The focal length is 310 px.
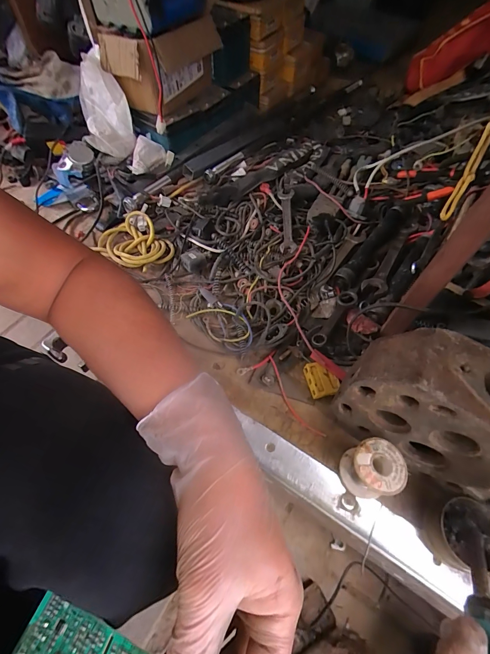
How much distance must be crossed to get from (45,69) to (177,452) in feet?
2.825

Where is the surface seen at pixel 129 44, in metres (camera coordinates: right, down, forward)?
(-0.190, -0.466, 0.510)

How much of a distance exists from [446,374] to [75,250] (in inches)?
13.44

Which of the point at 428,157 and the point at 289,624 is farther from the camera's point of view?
the point at 428,157

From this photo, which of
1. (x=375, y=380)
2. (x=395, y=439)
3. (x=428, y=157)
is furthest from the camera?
(x=428, y=157)

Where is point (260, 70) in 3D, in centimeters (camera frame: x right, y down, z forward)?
(3.8, -62.0, 75.0)

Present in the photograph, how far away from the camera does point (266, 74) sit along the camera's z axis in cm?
76.5

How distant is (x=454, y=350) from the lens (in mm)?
279

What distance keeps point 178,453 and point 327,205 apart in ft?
1.565

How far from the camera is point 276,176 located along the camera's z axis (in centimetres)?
60.3

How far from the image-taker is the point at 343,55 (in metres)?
0.964

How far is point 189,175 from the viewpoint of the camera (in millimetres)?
604

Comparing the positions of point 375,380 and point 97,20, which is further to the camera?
point 97,20

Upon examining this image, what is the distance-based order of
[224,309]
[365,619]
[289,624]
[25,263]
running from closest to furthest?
[289,624] < [25,263] < [224,309] < [365,619]

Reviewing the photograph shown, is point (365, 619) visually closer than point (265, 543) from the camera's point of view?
No

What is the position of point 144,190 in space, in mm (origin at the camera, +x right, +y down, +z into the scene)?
(-182, -247, 560)

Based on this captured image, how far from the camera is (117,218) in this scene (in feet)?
1.857

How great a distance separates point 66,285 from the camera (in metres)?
0.271

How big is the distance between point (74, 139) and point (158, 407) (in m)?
0.650

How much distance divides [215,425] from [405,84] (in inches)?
42.01

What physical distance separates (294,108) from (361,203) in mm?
510

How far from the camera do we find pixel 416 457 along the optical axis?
0.347 meters

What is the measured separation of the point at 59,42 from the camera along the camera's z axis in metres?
0.655
